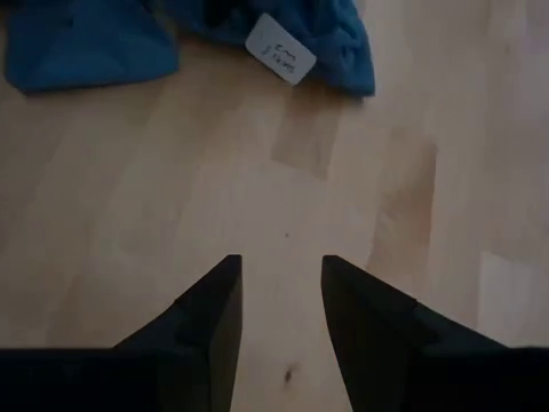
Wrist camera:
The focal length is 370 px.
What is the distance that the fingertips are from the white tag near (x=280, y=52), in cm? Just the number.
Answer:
20.3
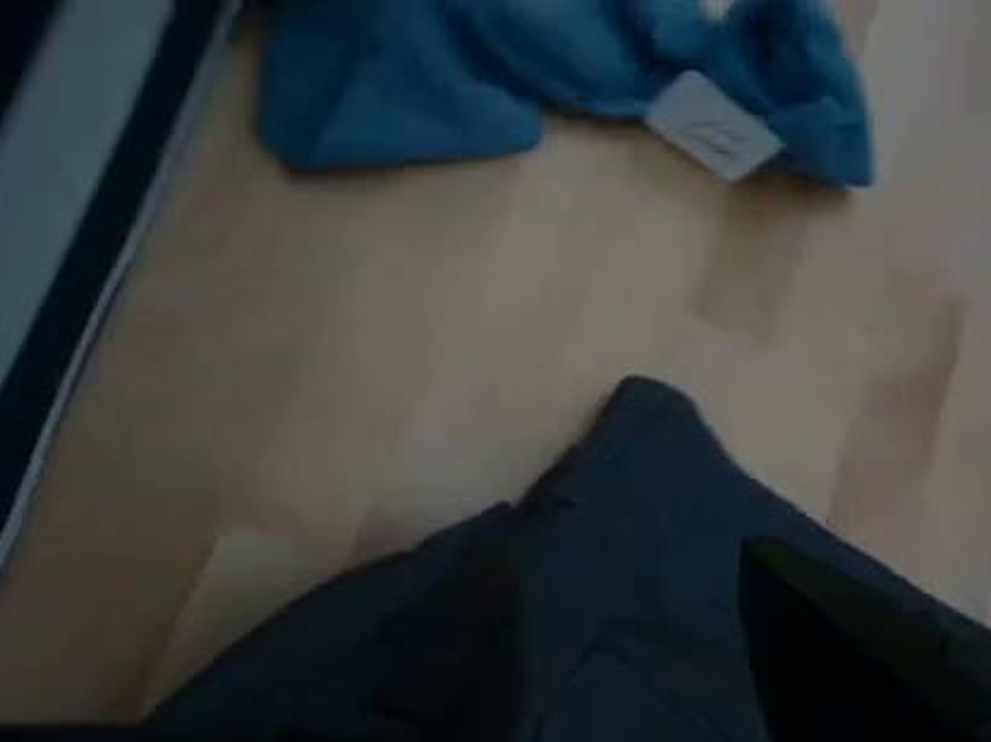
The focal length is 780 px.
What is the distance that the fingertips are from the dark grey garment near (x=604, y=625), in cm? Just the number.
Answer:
15.4
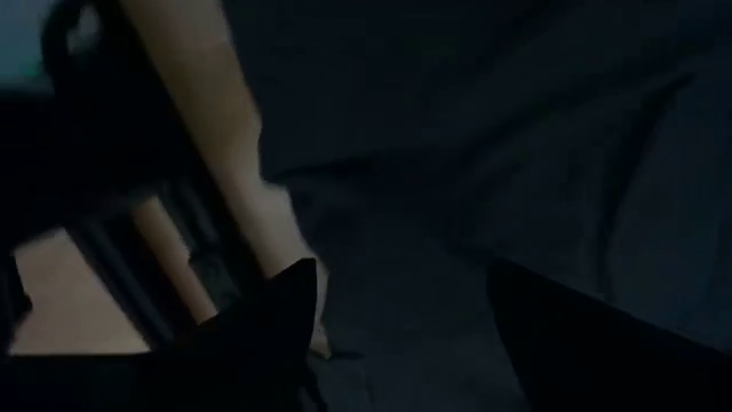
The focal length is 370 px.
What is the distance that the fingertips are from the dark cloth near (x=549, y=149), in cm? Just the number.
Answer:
8.7
